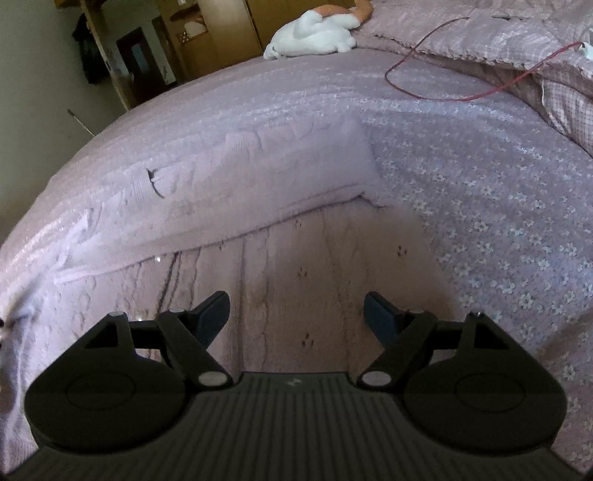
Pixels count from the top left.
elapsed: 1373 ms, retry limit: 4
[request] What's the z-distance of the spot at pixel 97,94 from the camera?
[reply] It's 85.7 in away.
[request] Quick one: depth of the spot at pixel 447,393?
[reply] Somewhere near 1.8 in.
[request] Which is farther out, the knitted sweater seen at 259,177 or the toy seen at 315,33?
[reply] The toy is the farther one.
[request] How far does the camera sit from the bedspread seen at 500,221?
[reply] The bedspread seen at 500,221 sits about 6.8 in away.
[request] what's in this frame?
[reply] A pale pink knitted garment lies partly folded on a floral bedspread, with plush toys and a thin red cord farther back and black gripper jaws in the foreground.
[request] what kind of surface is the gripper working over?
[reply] It's over a bed with a floral cover.
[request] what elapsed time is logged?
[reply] The logged elapsed time is 1373 ms.
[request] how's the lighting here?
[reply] Dim and slightly hazy
